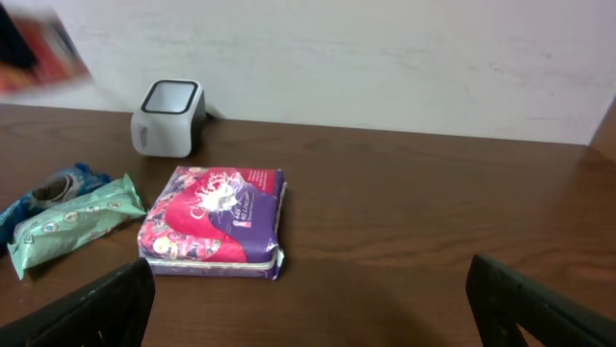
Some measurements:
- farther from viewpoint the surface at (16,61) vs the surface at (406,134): the surface at (406,134)
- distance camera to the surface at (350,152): 51.7 centimeters
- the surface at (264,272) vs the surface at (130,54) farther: the surface at (130,54)
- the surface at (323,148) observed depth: 52.2 centimeters
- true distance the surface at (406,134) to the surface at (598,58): 33.2 centimeters
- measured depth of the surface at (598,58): 52.3 centimeters
